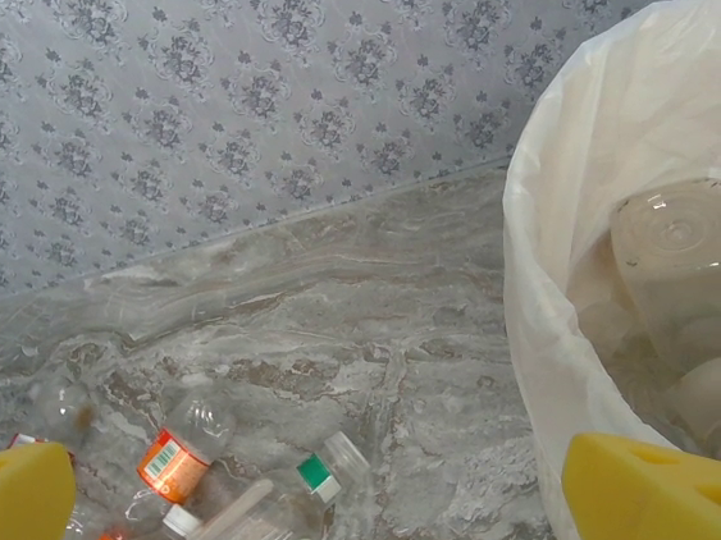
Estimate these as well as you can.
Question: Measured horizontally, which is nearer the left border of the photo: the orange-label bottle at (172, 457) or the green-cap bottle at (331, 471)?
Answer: the orange-label bottle

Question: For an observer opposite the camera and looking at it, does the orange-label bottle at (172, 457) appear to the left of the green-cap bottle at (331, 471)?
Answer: no

